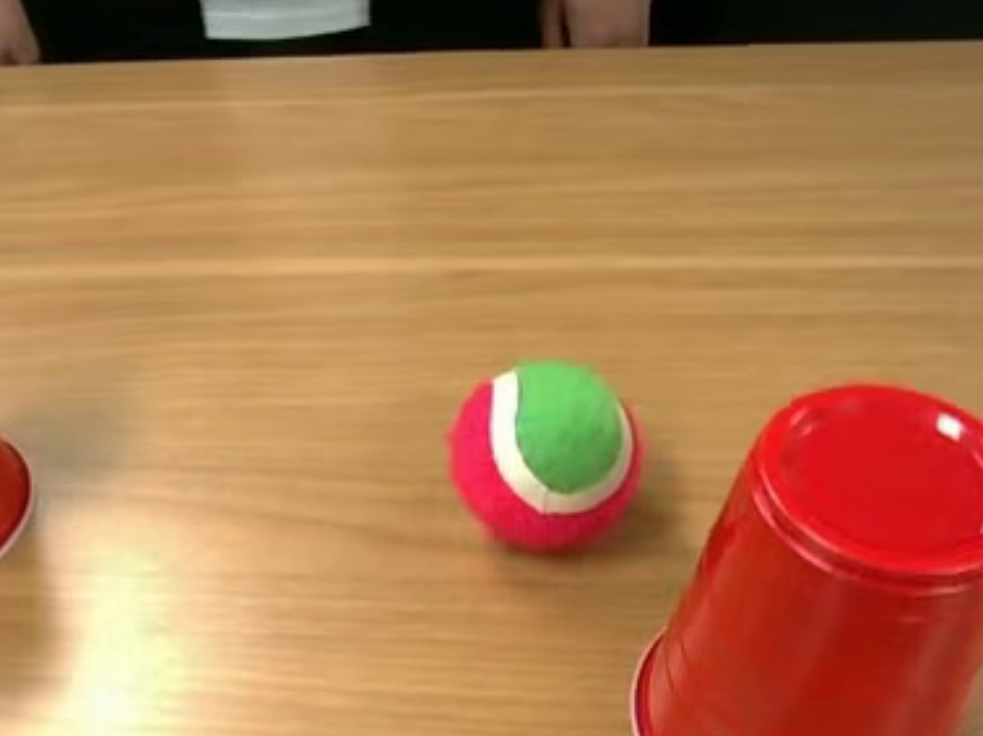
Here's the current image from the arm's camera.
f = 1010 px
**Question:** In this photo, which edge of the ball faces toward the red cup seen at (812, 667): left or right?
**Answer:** Right

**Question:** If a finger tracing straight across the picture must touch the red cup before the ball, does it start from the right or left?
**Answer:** Right

